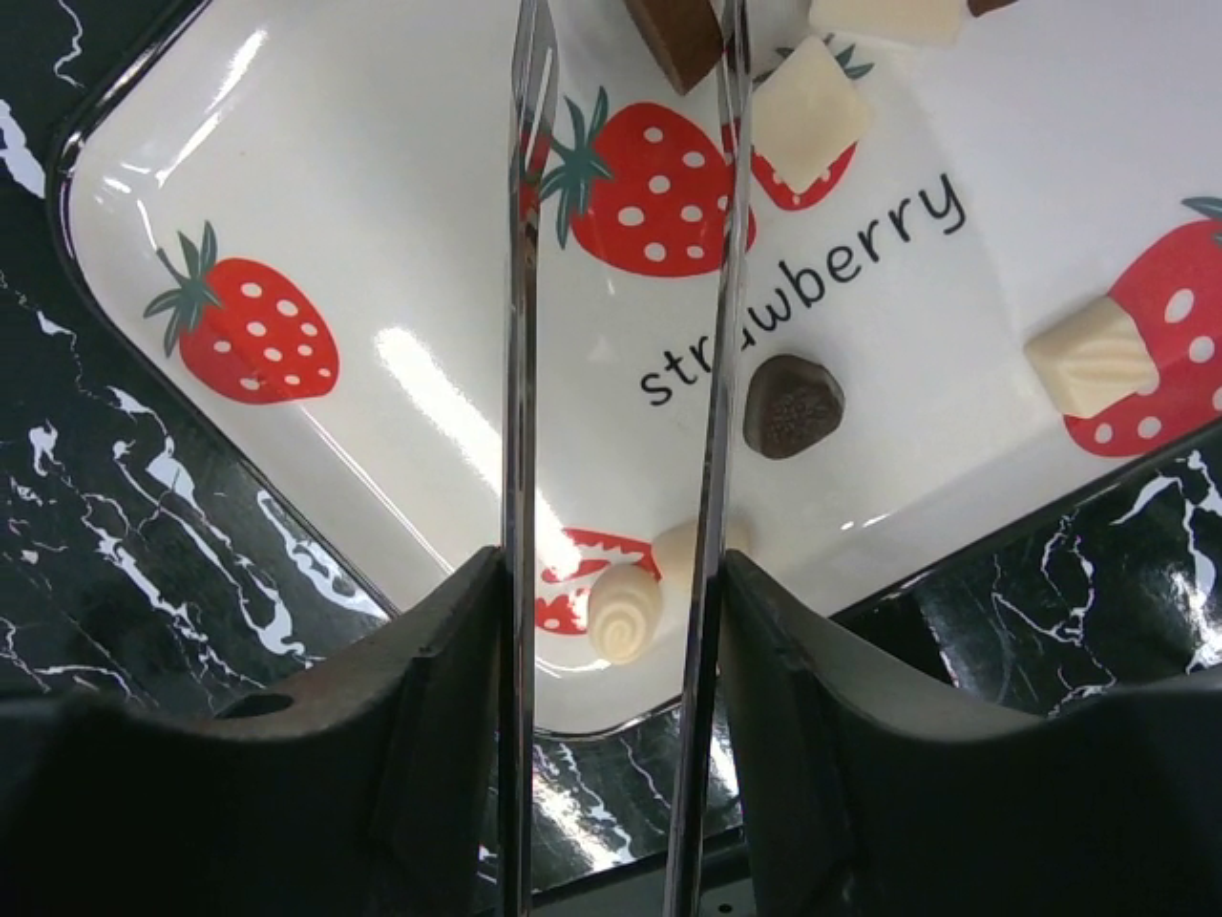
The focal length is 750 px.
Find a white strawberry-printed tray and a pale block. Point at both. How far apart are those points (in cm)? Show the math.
White strawberry-printed tray: pixel (363, 134), depth ≈ 21.5 cm
Pale block: pixel (1089, 358), depth ≈ 21.3 cm
Offset across the image ≈ 21.9 cm
Depth offset = 21.5 - 21.3 = 0.2 cm
Distance = √(offset across the image² + depth offset²) = √(21.9² + 0.2²) = 21.9 cm
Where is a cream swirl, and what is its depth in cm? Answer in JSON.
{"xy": [625, 612], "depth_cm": 27.0}
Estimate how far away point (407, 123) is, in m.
0.21
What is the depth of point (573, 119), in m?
0.21
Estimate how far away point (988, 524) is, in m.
0.24
